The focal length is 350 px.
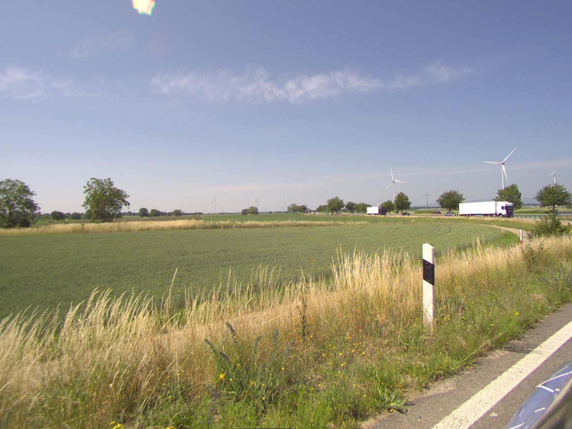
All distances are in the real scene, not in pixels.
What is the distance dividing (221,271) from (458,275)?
13.5 m

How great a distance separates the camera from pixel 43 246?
31410mm

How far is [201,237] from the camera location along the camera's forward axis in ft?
128

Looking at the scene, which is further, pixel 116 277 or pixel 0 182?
pixel 0 182

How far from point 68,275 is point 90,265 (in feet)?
9.50

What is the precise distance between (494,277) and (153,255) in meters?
22.6

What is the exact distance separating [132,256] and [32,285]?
9200 mm

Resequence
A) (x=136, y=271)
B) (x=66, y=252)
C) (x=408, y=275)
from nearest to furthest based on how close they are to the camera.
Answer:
(x=136, y=271)
(x=408, y=275)
(x=66, y=252)

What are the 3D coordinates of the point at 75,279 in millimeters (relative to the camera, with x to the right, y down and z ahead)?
(-10643, 3182, 17397)

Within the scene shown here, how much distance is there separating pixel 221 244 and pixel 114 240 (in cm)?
1279

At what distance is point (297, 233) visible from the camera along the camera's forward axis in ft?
148

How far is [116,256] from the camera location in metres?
25.4

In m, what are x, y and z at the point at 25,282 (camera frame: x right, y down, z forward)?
(-12.45, 3.16, 16.28)

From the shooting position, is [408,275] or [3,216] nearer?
[408,275]

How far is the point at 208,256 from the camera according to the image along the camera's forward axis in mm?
25011

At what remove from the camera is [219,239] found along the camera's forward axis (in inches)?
1464

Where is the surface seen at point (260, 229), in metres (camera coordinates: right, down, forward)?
(-3.72, 2.09, 51.37)

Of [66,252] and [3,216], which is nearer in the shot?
[66,252]

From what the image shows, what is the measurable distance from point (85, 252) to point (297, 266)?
18.7 meters

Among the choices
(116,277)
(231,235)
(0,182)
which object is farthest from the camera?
(0,182)

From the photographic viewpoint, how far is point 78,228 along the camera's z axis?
53749 millimetres

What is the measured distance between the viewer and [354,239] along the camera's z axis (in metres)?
36.2

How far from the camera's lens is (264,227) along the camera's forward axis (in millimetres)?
53651
